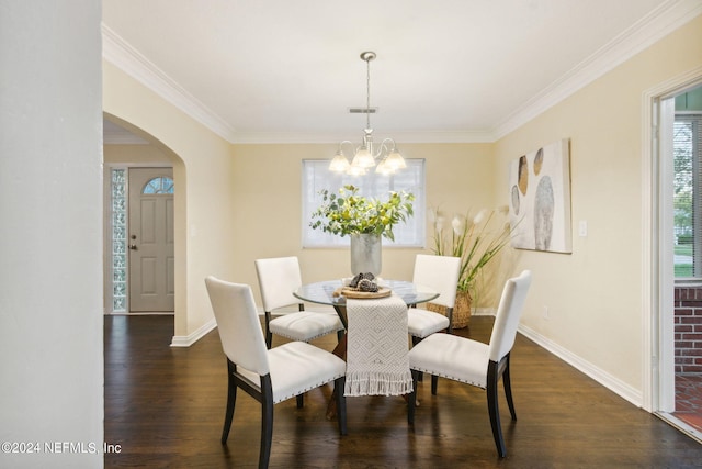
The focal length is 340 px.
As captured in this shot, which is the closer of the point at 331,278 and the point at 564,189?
the point at 564,189

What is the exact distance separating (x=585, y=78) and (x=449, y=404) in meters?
2.64

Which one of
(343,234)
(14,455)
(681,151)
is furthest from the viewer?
(681,151)

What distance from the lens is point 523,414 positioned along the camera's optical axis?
6.89 feet

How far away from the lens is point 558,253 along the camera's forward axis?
2988 millimetres

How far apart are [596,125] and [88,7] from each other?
121 inches

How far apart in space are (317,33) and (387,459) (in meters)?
2.47

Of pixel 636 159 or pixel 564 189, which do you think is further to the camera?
pixel 564 189

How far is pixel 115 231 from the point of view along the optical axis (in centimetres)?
455

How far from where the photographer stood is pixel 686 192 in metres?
2.65

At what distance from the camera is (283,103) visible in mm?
3326

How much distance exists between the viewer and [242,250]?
4.36 meters

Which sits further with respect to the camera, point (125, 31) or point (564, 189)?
point (564, 189)

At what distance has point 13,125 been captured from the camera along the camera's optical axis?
342mm

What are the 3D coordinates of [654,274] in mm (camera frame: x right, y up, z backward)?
(1856, -242, -2074)

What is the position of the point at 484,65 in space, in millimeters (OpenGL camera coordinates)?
(1010, 1280, -2568)

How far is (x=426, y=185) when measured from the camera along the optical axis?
171 inches

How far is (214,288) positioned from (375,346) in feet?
2.96

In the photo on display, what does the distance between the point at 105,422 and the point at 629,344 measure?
3.38m

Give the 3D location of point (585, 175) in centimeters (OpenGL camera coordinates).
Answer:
(184, 47, -266)

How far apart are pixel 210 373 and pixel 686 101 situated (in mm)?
4369

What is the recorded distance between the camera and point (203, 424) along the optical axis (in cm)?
202

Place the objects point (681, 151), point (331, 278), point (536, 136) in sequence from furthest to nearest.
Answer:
point (331, 278) > point (536, 136) > point (681, 151)
